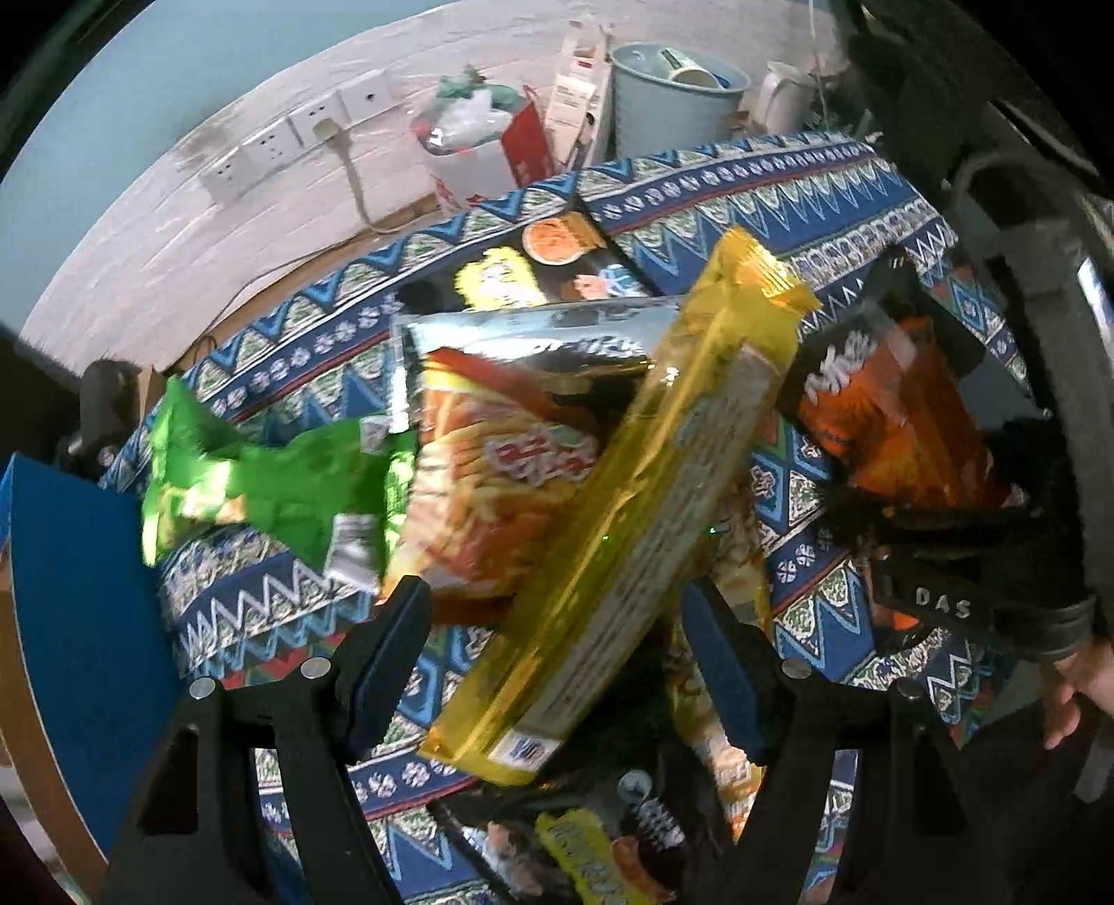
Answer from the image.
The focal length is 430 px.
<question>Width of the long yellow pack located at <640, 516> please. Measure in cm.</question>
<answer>Somewhere near 3.5 cm.</answer>
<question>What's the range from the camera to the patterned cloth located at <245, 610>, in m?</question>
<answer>The camera is 0.134 m from the patterned cloth located at <245, 610>.</answer>
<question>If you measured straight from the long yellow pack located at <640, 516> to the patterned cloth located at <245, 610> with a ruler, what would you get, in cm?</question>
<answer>Close to 15.8 cm.</answer>
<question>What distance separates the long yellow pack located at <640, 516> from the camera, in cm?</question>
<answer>Its depth is about 10.5 cm.</answer>
